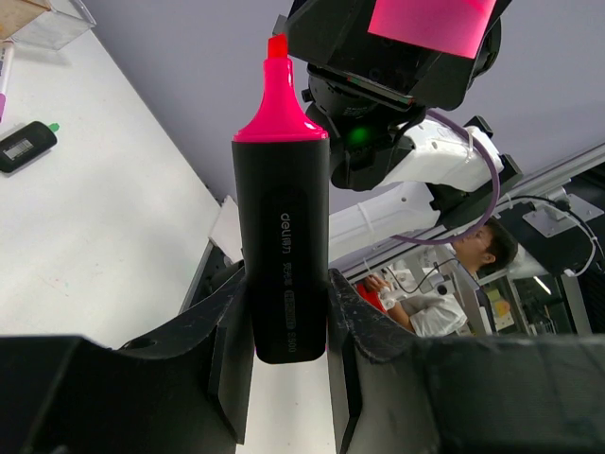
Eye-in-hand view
Where along the depth axis is pixel <223, 91>, counting from the camera? Answer in cm. No need to be exact. Answer: 69 centimeters
How far is pixel <428, 76> from me, looking through this camera? Answer in cm. No need to be exact. Answer: 13 centimeters
Compared with pixel <589, 224>, is pixel <493, 290> farther from the camera? Answer: Yes
Depth check: is pixel <495, 78> in front of pixel <456, 148> from the camera's point of view? Answer: No
what's the real distance pixel <456, 148> to pixel <495, 78>
Answer in cm. No need to be exact. Answer: 41 centimeters
From where this photo was taken, how far away is pixel <420, 141>? Answer in cm. No need to be exact. Answer: 32 centimeters
I'd like to know the distance between pixel <428, 76> and pixel <589, 224>. Answer in cm. No need to be exact. Answer: 78 centimeters
